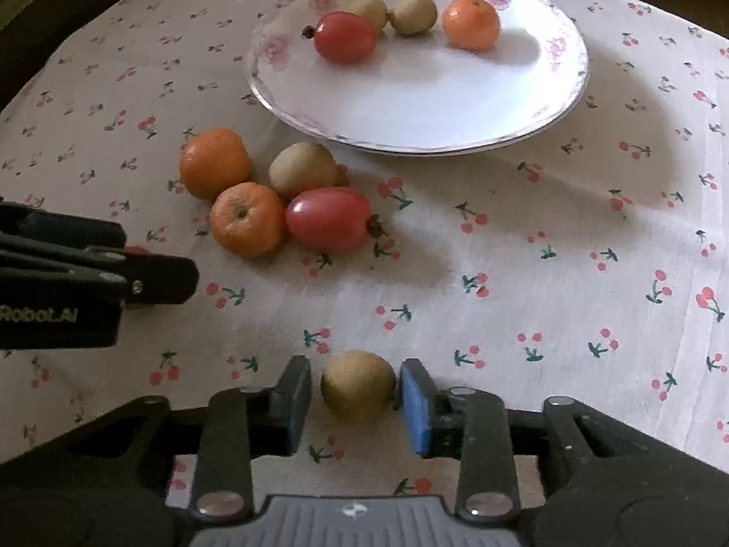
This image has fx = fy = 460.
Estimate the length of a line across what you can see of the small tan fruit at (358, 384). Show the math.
Physical size ~ 2.3 cm
Endpoints: (358, 350), (358, 420)
Size in pixels = 420 - 350 = 70 px
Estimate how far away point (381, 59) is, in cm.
25.1
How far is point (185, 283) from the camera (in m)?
0.18
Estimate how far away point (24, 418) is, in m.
0.18
